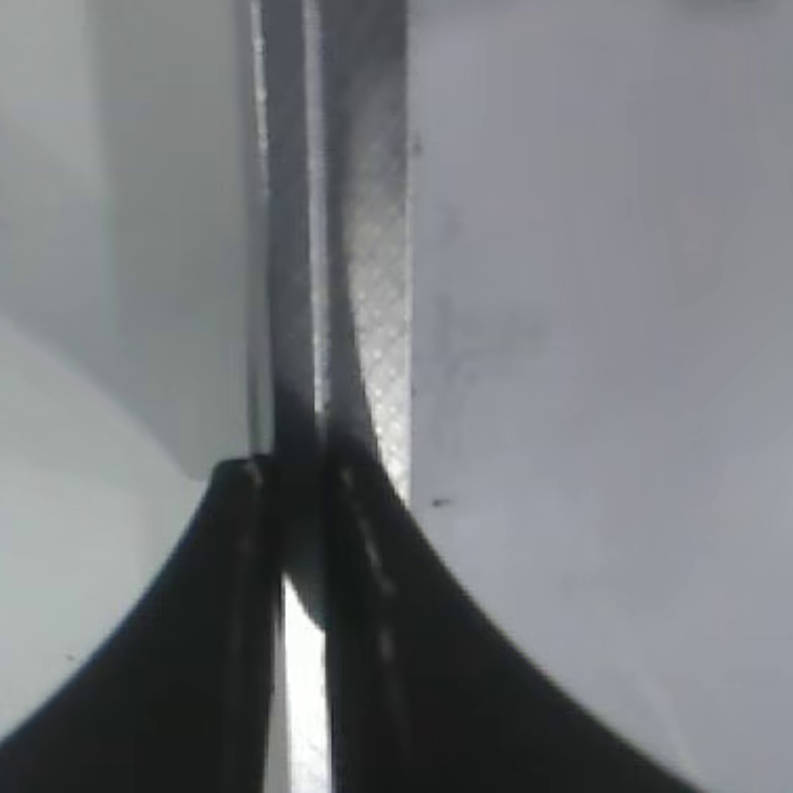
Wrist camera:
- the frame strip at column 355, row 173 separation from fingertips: 4.6 cm
